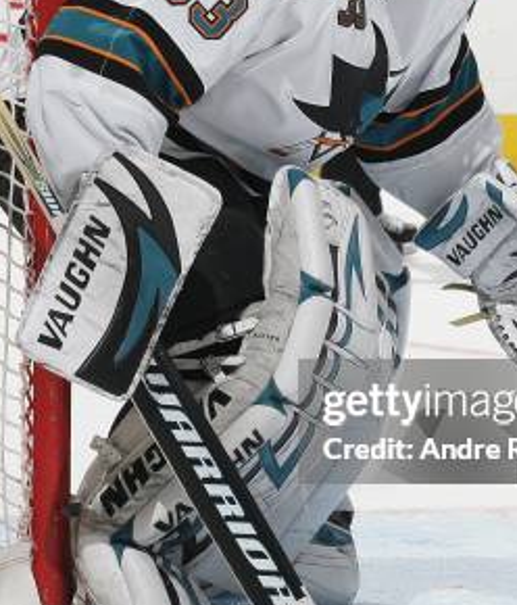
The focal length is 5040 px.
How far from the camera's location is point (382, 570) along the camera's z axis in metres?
5.94

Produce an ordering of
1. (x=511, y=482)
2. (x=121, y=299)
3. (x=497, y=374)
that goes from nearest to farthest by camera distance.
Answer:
(x=121, y=299), (x=511, y=482), (x=497, y=374)

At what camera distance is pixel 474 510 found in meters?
6.63

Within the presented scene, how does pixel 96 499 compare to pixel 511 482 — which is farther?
pixel 511 482

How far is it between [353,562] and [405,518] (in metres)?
0.89

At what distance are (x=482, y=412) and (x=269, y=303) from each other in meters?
2.89

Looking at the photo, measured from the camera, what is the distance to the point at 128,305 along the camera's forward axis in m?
4.65

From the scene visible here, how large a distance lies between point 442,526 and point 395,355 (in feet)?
3.49

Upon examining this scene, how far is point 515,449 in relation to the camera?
7219 mm

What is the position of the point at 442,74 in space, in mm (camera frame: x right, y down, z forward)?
(209, -258, 5699)

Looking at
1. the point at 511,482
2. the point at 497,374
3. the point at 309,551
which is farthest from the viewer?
the point at 497,374

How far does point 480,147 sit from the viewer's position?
584 cm

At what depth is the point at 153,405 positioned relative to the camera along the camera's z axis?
16.1 feet

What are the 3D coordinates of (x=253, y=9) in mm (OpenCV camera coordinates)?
(-5, -287, 4941)

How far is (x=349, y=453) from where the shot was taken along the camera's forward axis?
17.1ft

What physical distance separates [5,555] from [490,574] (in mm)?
902

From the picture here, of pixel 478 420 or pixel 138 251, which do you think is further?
pixel 478 420

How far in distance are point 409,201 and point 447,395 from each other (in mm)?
2100

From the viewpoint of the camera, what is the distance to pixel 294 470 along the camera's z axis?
5152 millimetres

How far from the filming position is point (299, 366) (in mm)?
4998

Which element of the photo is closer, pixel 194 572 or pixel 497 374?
pixel 194 572

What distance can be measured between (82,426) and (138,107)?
2698 millimetres

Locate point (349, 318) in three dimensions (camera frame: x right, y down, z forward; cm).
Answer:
(9, 2, 502)
